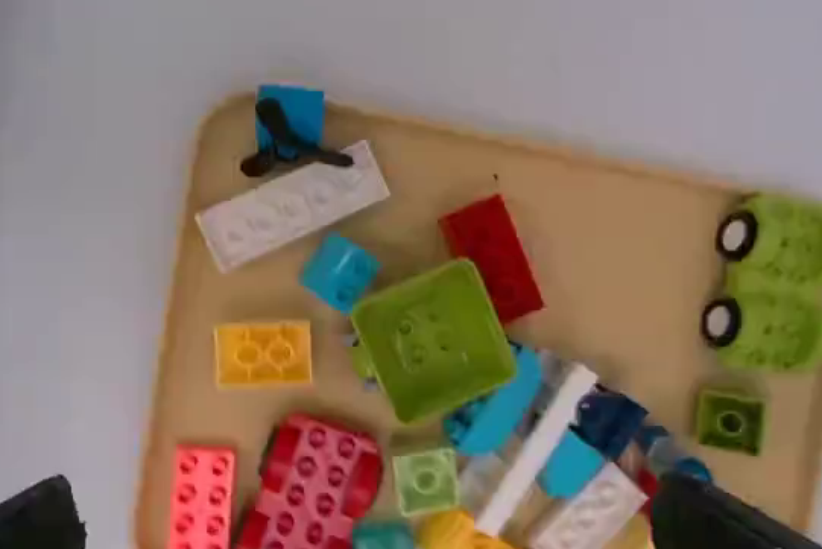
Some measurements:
[request] Horizontally speaking, is the yellow block at (259, 355) between the white block at (581, 525) and the left edge of the image?
[reply] yes
[request] Which direction, left or right, would you tug the white block at (581, 525) to get it farther from the middle of the image?
[reply] right
[request] When the gripper slides sideways to push the yellow block at (259, 355), which side of the gripper trails, right or left, from the camera's view?
[reply] right
